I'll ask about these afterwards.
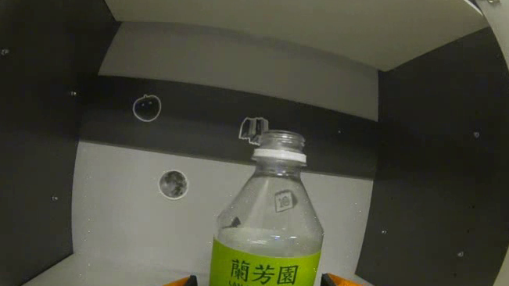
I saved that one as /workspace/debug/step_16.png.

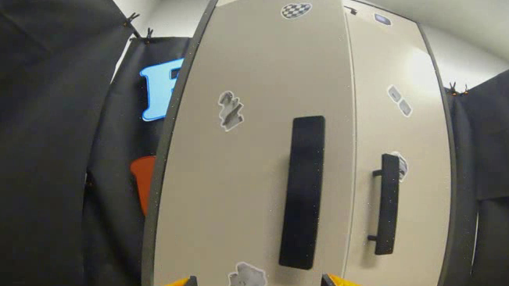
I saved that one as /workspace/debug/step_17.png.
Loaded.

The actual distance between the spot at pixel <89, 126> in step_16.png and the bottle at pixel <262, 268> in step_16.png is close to 334 millimeters.
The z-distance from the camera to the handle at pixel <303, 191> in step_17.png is 239 millimeters.
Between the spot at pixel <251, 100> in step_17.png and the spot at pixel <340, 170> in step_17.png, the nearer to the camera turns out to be the spot at pixel <340, 170> in step_17.png.
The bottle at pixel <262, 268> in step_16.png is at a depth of 93 millimeters.
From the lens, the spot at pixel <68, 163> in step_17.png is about 755 millimeters away.
